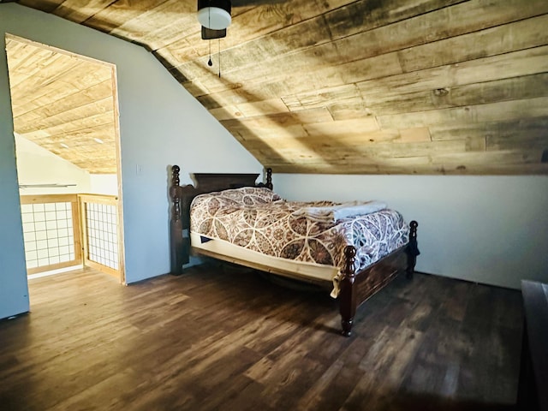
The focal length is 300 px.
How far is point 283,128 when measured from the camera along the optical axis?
348 centimetres

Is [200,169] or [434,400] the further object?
[200,169]

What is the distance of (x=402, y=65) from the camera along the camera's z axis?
2.22 metres

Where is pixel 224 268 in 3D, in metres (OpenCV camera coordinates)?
(-0.60, 0.77, 3.64)

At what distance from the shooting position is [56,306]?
101 inches

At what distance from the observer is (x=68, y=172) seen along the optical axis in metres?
4.65

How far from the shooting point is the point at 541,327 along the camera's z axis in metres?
1.08

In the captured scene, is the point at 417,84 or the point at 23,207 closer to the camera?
the point at 417,84

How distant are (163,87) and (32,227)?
7.93 ft

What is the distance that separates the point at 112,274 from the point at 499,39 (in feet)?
13.3

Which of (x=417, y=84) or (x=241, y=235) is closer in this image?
(x=417, y=84)

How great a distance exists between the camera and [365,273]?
229 centimetres

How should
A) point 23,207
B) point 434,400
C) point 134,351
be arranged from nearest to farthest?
point 434,400, point 134,351, point 23,207

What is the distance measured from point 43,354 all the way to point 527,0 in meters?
3.50

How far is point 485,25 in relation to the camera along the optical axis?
1794 millimetres

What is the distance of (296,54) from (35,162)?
427 cm

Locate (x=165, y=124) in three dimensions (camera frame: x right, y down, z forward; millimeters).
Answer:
(-1196, -893, 3287)

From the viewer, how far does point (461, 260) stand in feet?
10.9

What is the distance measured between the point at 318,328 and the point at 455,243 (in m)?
2.06

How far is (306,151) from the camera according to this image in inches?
150

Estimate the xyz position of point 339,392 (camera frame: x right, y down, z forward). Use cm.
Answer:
(35, 99, 158)

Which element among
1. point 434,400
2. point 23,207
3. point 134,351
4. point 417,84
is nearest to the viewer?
point 434,400

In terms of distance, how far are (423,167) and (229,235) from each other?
7.42ft
